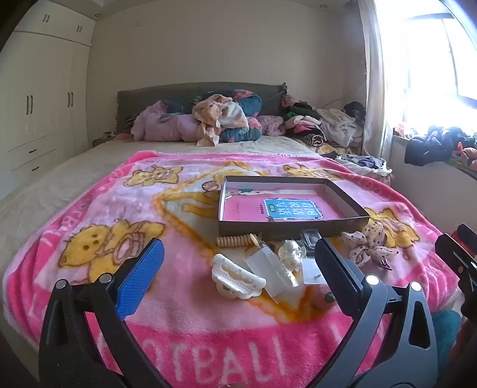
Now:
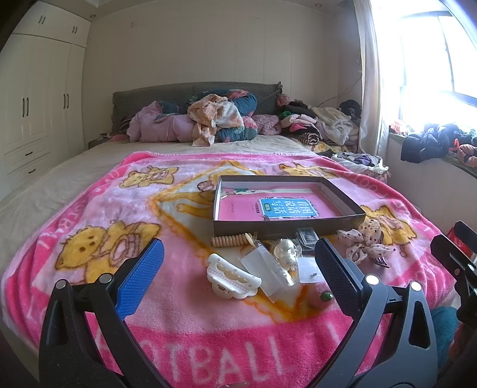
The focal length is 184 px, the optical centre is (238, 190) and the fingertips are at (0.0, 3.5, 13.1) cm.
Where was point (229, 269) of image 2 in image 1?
[234, 270]
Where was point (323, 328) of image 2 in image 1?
[326, 329]
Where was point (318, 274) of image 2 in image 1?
[321, 275]
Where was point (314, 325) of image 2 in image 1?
[318, 326]
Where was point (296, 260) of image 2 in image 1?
[300, 261]
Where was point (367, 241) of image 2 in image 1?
[371, 244]
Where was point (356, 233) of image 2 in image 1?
[360, 235]
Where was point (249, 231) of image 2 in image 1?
[254, 231]
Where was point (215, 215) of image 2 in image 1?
[219, 215]
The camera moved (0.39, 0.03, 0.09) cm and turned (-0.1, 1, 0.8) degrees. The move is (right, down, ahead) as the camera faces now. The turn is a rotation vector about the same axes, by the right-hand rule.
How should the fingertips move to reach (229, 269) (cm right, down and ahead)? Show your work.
Match in image 1: (234, 270)
Lens distortion: small
Without the rotation = (234, 270) rotated by (0.1, -1, -0.8) degrees = (232, 270)
Parallax in x = 232 - 229 = 3 px, too small to triangulate
Estimated depth ≈ 21.4 cm
Right of the camera ≈ -1.0 cm
Down from the camera ≈ 9.9 cm
Offset = (right, down, depth) - fingertips = (-1.0, 9.9, 21.4) - (0.0, 3.5, 13.1) = (-1.0, 6.4, 8.3) cm
Would the fingertips close on that exact spot? no
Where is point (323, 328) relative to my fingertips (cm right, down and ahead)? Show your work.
Match in image 1: (326, 329)
Lens distortion: too large to triangulate
Estimated depth ≈ 15.1 cm
Right of the camera ≈ 9.8 cm
Down from the camera ≈ 16.0 cm
Offset = (right, down, depth) - fingertips = (9.8, 16.0, 15.1) - (0.0, 3.5, 13.1) = (9.8, 12.5, 2.0) cm
Would the fingertips close on that exact spot? no
